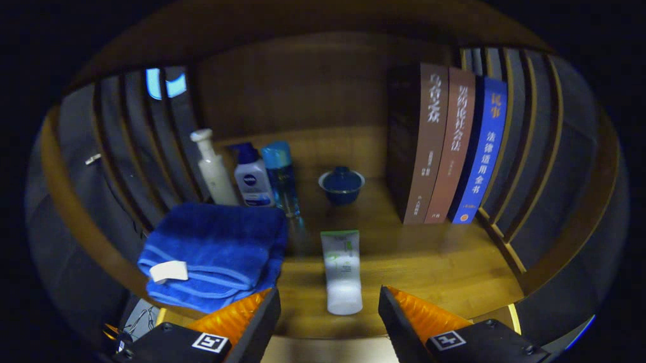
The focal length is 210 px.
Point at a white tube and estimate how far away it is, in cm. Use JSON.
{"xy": [341, 241], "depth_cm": 26.8}
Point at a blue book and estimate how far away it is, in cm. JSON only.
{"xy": [466, 211], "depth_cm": 28.4}
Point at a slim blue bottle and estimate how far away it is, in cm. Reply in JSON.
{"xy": [276, 152], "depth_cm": 26.2}
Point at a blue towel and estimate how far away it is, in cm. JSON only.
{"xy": [225, 238], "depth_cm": 22.7}
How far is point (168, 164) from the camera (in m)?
0.27
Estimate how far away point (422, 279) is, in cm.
22.7
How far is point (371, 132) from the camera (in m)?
0.37
